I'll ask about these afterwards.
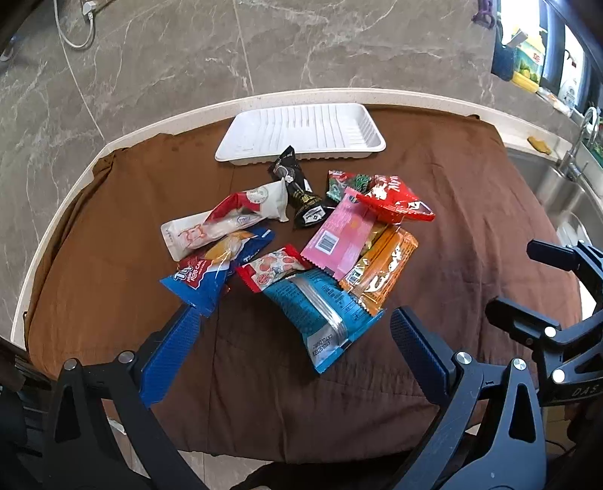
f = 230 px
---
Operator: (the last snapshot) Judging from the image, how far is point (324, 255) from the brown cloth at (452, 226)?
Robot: Point (324, 255) and the brown cloth at (452, 226) sit about 19.3 cm from each other.
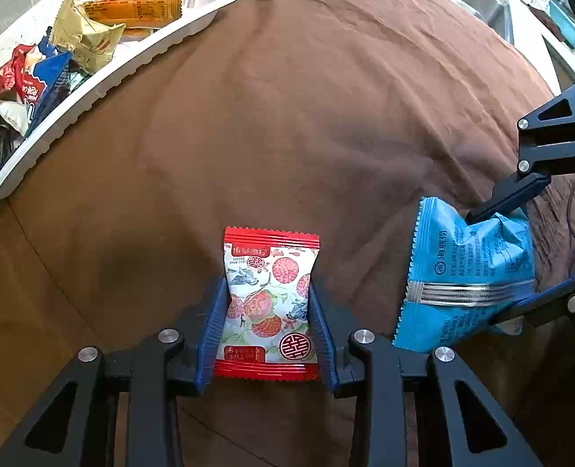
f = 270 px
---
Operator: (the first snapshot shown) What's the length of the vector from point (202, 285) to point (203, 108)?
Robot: distance from point (202, 285) to point (203, 108) is roughly 44.2 cm
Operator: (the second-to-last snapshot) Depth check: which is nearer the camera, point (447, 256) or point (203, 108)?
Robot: Between point (447, 256) and point (203, 108), the one that comes first in depth is point (447, 256).
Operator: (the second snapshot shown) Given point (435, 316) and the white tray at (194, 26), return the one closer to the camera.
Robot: Between point (435, 316) and the white tray at (194, 26), the one that comes first in depth is point (435, 316).
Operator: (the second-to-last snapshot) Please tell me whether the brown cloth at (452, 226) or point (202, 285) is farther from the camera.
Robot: Of the brown cloth at (452, 226) and point (202, 285), the one with the larger depth is the brown cloth at (452, 226).
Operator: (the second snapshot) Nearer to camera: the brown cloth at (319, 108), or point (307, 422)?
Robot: For the brown cloth at (319, 108) versus point (307, 422), closer to the camera is point (307, 422).
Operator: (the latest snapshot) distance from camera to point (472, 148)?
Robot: Relative to the camera, point (472, 148) sits at a depth of 15.5 cm.
